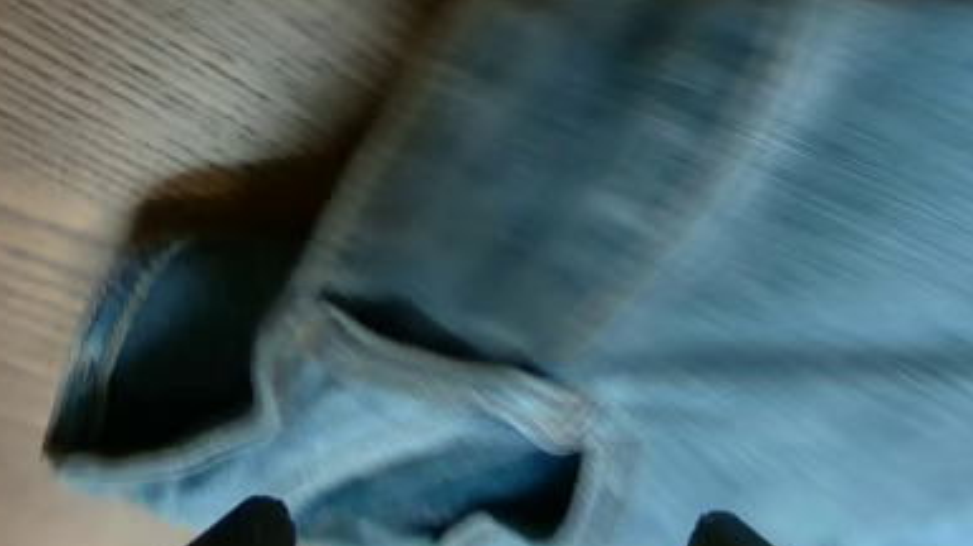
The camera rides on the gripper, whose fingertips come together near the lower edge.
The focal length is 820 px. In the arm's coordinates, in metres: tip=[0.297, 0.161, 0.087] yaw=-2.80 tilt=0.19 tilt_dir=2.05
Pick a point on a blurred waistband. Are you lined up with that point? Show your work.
Blurred waistband: at (441, 403)
Going straight down, the gripper lands at: (483, 292)
Error right in the image ≈ -0.007 m
Error up in the image ≈ -0.023 m
Image right, in the arm's axes = (cos(yaw), sin(yaw)) = (cos(-2.80), sin(-2.80)) = (-0.942, -0.335)
Image up, in the arm's axes = (-sin(yaw), cos(yaw)) = (0.335, -0.942)
Move = error right × image right + error up × image up = -0.007 × (-0.942, -0.335) + (-0.023) × (0.335, -0.942) = (-0.001, 0.024) m
Target = tip + move = (0.297, 0.161) + (-0.001, 0.024) = (0.296, 0.185) m
Length of the move = √((-0.001)² + 0.024²) = 0.024 m
Lined up (within 0.02 m)? 0.024 ≥ 0.02, so no
